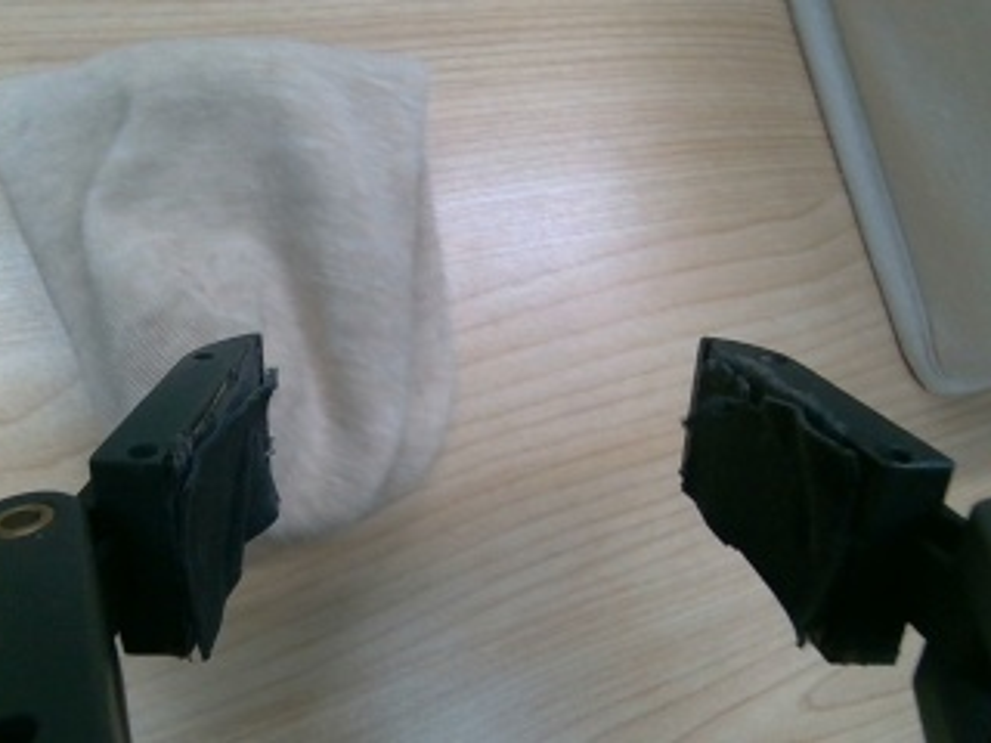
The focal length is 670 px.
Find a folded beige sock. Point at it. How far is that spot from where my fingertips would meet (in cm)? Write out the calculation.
Where the fingertips would meet: pixel (473, 410), depth ≈ 11.2 cm
Folded beige sock: pixel (252, 264), depth ≈ 14.5 cm
Forward = object depth − fingertip depth = 14.5 − 11.2 = 3.3 cm
Right of the fingertips ≈ -4.4 cm
Down from the fingertips ≈ -2.9 cm
Straight-line distance = √(forward² + right² + down²) = √(3.3² + (-4.4)² + (-2.9)²) = 6.2 cm
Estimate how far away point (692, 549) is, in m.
0.17
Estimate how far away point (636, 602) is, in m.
0.17
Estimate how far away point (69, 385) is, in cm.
14.0
